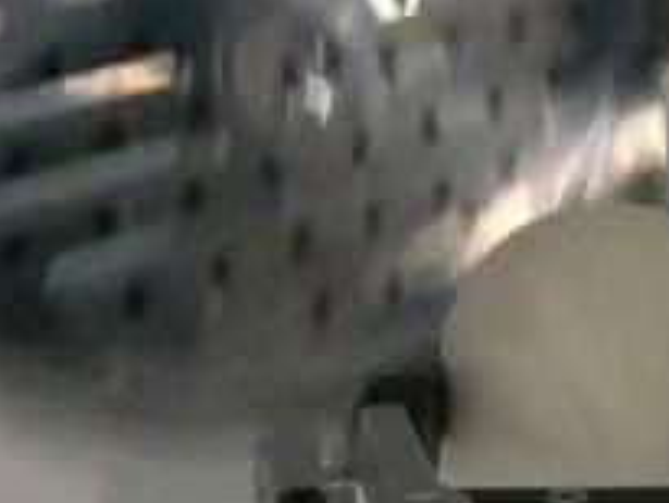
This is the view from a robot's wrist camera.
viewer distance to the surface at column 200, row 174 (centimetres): 33.2
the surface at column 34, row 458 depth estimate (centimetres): 27.6
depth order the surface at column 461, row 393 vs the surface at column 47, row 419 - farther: surface at column 47, row 419
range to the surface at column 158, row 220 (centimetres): 32.9
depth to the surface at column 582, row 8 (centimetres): 35.3
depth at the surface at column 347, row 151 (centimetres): 34.2
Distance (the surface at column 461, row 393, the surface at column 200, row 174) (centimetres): 13.3
